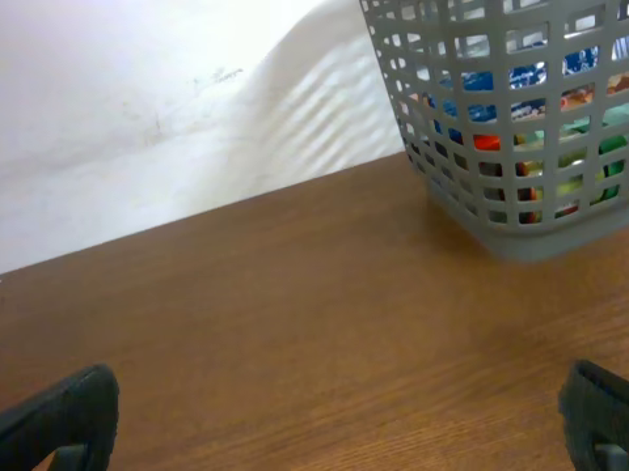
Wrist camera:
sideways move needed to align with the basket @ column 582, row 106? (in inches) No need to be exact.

right: 6 inches

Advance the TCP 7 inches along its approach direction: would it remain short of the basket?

yes

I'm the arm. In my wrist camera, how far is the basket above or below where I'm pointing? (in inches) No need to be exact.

up: 1 inch

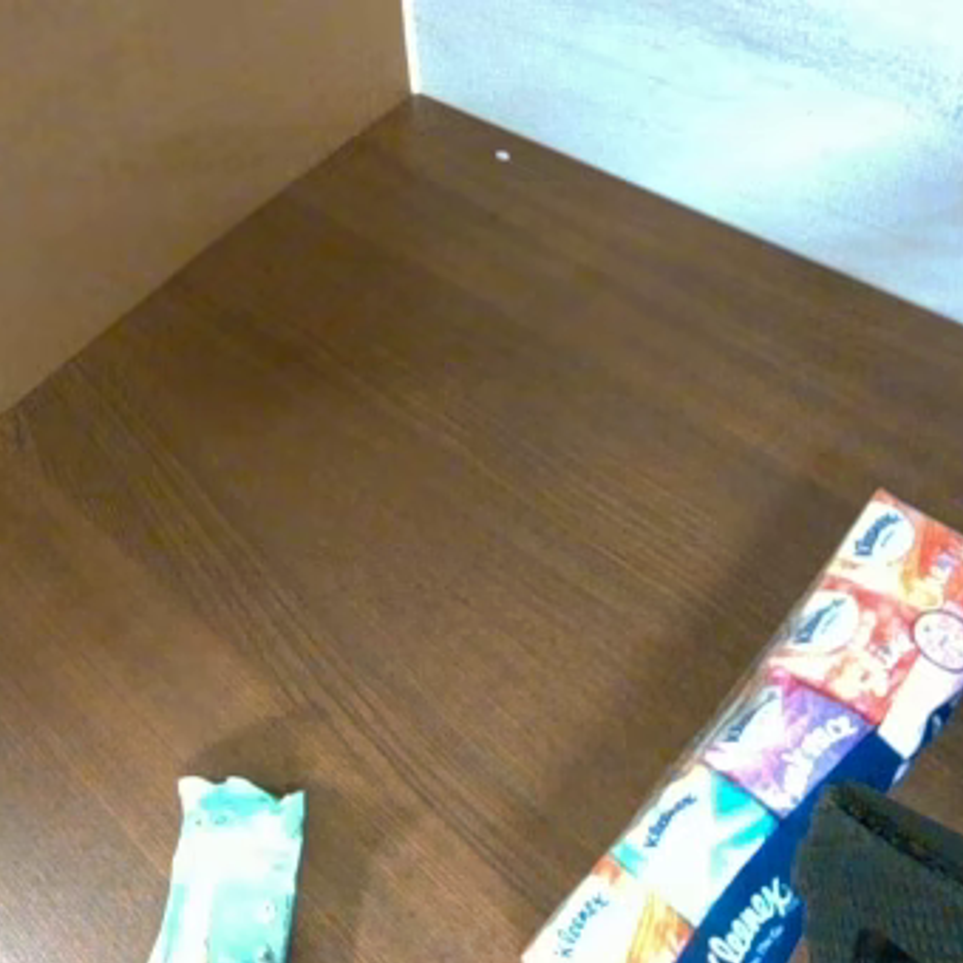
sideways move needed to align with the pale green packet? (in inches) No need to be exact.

left: 2 inches

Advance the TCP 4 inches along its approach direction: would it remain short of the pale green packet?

yes

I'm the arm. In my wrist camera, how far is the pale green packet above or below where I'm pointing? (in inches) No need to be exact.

down: 10 inches

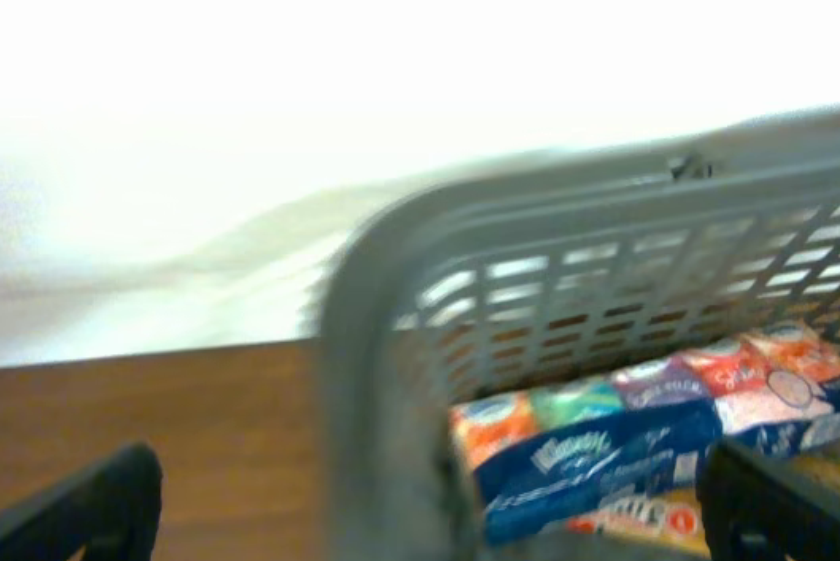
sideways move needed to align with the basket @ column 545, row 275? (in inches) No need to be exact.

right: 2 inches

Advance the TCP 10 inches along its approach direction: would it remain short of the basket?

no

